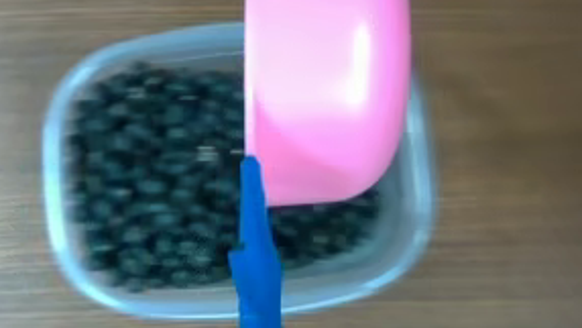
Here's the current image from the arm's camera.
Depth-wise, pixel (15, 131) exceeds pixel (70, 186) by 7.2 centimeters.
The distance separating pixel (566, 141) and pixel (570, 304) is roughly 8.6 centimeters.
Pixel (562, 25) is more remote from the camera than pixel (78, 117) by 9.2 centimeters.
